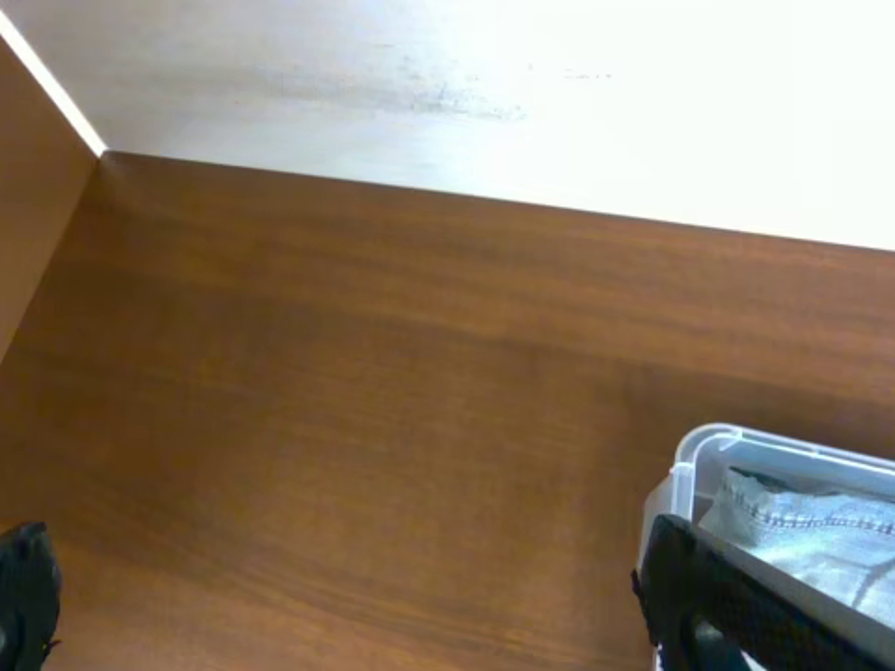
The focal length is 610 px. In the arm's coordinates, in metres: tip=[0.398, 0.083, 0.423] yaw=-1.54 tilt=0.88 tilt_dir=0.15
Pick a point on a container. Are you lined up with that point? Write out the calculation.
Container: at (812, 466)
Where the gripper would land, going straight down: (429, 592)
Gap right in the image ≈ 0.244 m
Gap up in the image ≈ 0.072 m
Image right, in the arm's axes = (cos(yaw), sin(yaw)) = (cos(-1.54), sin(-1.54)) = (0.031, -1.000)
Image up, in the arm's axes = (-sin(yaw), cos(yaw)) = (1.000, 0.031)
Move = gap right × image right + gap up × image up = 0.244 × (0.031, -1.000) + 0.072 × (1.000, 0.031) = (0.080, -0.242) m
New position = tip + move = (0.398, 0.083) + (0.080, -0.242) = (0.478, -0.159) m
Distance to move = √(0.080² + (-0.242)²) = 0.255 m
Lined up (within 0.02 m)? 0.255 ≥ 0.02, so no
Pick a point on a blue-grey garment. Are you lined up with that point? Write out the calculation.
Blue-grey garment: at (862, 547)
Where the gripper would land, going straight down: (429, 592)
Gap right in the image ≈ 0.274 m
Gap up in the image ≈ 0.027 m
Image right, in the arm's axes = (cos(yaw), sin(yaw)) = (cos(-1.54), sin(-1.54)) = (0.031, -1.000)
Image up, in the arm's axes = (-sin(yaw), cos(yaw)) = (1.000, 0.031)
Move = gap right × image right + gap up × image up = 0.274 × (0.031, -1.000) + 0.027 × (1.000, 0.031) = (0.035, -0.273) m
New position = tip + move = (0.398, 0.083) + (0.035, -0.273) = (0.433, -0.190) m
Distance to move = √(0.035² + (-0.273)²) = 0.275 m
Lined up (within 0.02 m)? 0.275 ≥ 0.02, so no
